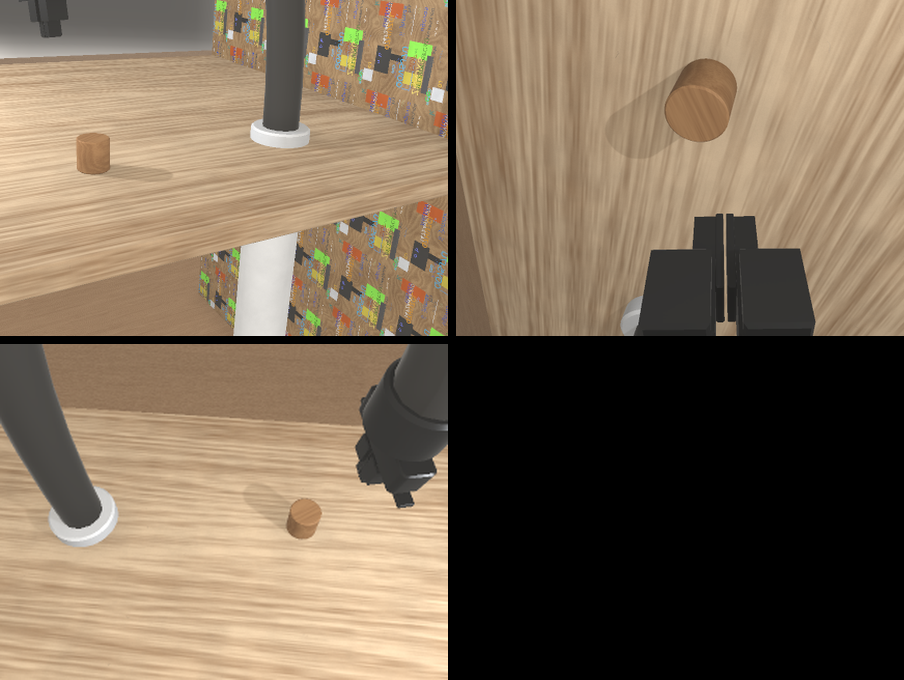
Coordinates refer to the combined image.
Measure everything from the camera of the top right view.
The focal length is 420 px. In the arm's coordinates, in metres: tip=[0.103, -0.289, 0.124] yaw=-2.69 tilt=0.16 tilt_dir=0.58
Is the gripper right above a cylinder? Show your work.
Cylinder: pixel (702, 101)
Going straight down, the gripper lands at: (761, 47)
Gap right in the picture ≈ -0.032 m
Gap up in the picture ≈ -0.019 m
Picture right, in the arm's axes = (cos(yaw), sin(yaw)) = (cos(-2.69), sin(-2.69)) = (-0.900, -0.436)
Picture up, in the arm's axes = (-sin(yaw), cos(yaw)) = (0.436, -0.900)
Move = gap right * picture right + gap up * picture up = -0.032 * (-0.900, -0.436) + (-0.019) * (0.436, -0.900) = (0.021, 0.031) m
New position = tip + move = (0.103, -0.289) + (0.021, 0.031) = (0.124, -0.258) m
Distance to move = sqrt(0.021^2 + 0.031^2) = 0.037 m
Lined up (within 0.02 m)? 0.037 >= 0.02, so no
